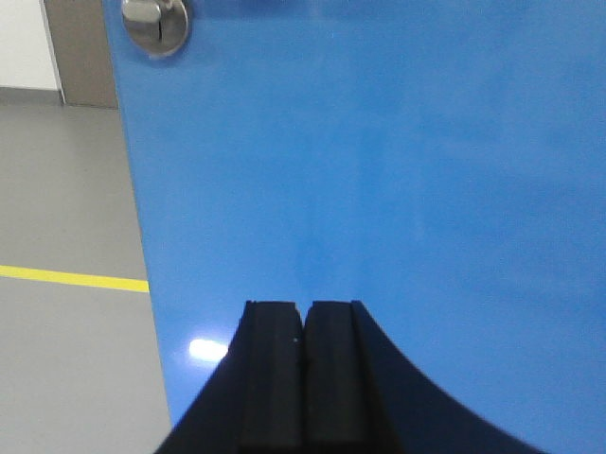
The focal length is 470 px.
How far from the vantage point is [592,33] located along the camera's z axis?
0.313 metres

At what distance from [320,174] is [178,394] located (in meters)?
0.346

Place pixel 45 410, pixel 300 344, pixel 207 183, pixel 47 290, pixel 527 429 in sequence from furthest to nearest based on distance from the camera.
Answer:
1. pixel 47 290
2. pixel 45 410
3. pixel 527 429
4. pixel 207 183
5. pixel 300 344

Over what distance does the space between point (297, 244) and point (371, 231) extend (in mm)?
69

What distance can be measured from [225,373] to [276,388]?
0.44 inches

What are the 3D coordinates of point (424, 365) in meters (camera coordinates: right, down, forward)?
(0.127, 0.158, 0.484)

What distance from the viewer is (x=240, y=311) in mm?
482

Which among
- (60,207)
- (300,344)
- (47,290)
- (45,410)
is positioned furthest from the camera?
(60,207)

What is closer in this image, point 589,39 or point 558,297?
point 589,39

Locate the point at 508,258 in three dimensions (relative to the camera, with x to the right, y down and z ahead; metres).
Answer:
(0.180, 0.040, 0.407)

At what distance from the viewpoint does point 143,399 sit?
1170 millimetres

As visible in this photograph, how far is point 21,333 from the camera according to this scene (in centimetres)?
134.2

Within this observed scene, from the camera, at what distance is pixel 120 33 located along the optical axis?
1.189ft

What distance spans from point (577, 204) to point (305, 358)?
35.6 centimetres

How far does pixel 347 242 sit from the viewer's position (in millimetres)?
423

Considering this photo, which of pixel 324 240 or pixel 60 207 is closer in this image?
pixel 324 240

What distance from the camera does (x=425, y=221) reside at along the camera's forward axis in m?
0.401

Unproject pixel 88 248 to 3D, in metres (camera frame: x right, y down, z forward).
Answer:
(-0.774, 0.132, 1.723)

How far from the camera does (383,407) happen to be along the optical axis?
0.249ft

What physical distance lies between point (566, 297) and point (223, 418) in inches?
16.68

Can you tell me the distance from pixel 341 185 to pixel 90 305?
129.7 centimetres

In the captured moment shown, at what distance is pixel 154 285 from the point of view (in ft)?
1.595
